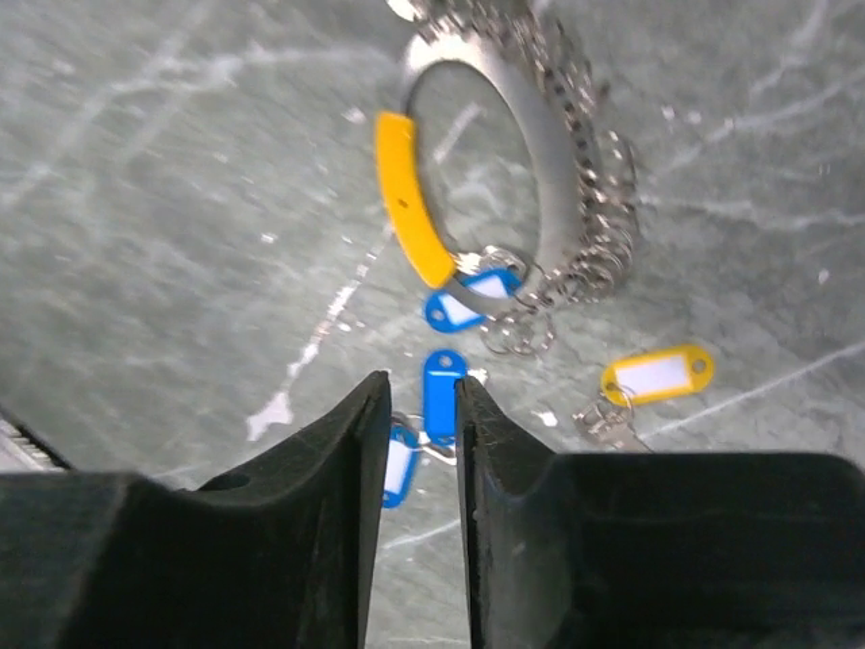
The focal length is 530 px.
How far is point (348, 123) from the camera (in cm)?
24.9
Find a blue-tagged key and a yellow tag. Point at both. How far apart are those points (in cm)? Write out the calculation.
Blue-tagged key: at (446, 365), depth ≈ 26.2 cm
Yellow tag: at (680, 371), depth ≈ 23.6 cm
Gap in the image plane ≈ 10.4 cm
Depth gap = 26.2 - 23.6 = 2.6 cm
Total distance = √(gap in the image plane² + depth gap²) = √(10.4² + 2.6²) = 10.7 cm
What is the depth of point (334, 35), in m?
0.242
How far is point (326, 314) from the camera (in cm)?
27.3
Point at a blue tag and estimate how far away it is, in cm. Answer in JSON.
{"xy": [403, 446], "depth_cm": 27.4}
